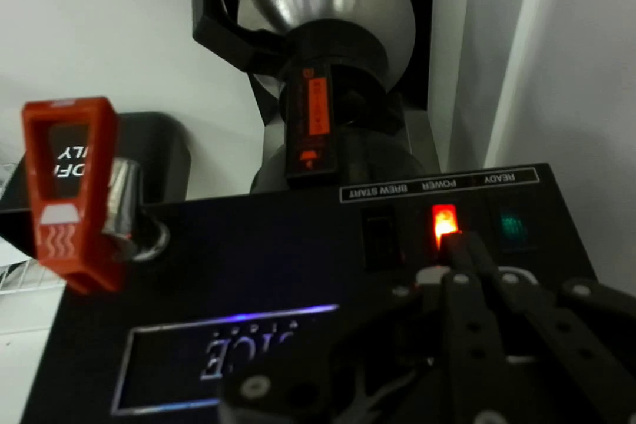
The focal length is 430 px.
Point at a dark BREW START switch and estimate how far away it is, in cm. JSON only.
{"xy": [382, 238], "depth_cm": 18.6}
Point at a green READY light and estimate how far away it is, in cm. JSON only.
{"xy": [513, 227], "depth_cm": 18.6}
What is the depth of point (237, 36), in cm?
31.3
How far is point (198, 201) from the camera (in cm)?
20.1
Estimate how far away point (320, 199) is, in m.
0.20
